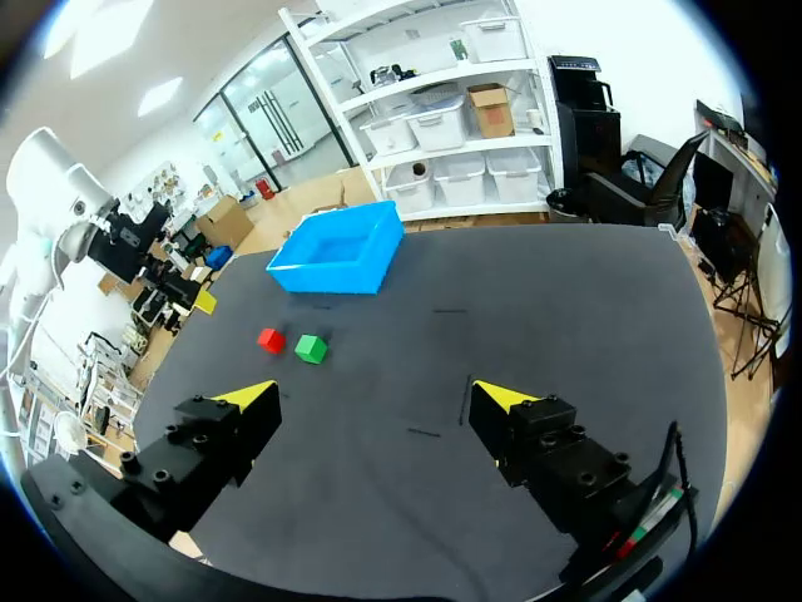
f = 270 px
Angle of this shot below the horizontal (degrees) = 46°
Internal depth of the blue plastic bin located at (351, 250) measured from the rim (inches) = 2.7 inches
